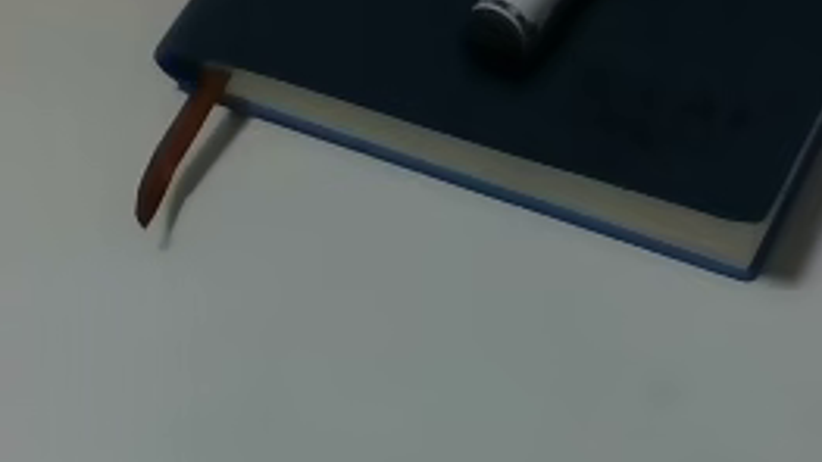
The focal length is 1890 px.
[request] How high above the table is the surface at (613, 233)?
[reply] 0.0 cm
